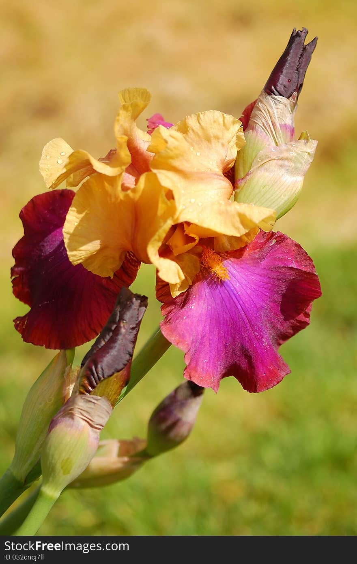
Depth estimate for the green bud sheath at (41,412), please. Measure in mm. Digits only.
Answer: 386
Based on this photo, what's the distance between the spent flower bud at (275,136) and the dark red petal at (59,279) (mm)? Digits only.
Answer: 113
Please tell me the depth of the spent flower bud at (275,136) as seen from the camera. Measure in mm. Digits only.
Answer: 379
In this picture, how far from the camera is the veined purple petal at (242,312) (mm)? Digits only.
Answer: 382
